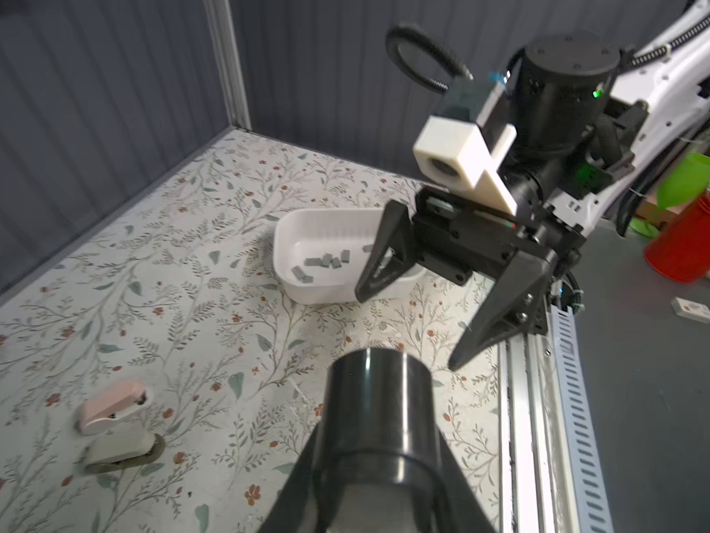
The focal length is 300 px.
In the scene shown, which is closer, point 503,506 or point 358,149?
point 503,506

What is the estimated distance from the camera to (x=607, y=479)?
0.36 metres

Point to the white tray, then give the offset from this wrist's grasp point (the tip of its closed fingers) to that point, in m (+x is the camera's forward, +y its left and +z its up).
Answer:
(315, 291), offset (0.351, 0.062, 0.016)

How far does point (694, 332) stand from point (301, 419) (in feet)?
2.30

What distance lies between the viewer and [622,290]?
0.56m

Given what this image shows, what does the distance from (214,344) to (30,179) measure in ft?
1.21

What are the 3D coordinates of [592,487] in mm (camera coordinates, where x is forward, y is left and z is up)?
(351, -293, -254)

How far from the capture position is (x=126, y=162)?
2.012 feet

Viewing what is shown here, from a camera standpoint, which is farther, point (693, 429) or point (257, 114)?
point (257, 114)

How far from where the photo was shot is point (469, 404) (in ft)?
1.33

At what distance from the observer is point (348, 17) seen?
2.052 feet

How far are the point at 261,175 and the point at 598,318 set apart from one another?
733 millimetres

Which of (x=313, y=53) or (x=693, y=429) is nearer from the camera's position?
(x=693, y=429)

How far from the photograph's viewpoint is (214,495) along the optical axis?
331mm

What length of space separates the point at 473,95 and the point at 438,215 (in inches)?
3.97

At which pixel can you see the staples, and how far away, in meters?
(324, 263), 0.536 meters

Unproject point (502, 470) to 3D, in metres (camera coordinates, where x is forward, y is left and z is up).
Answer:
(0.359, -0.183, -0.236)

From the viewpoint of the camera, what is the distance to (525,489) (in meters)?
0.35

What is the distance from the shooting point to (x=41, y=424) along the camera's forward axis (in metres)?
0.36
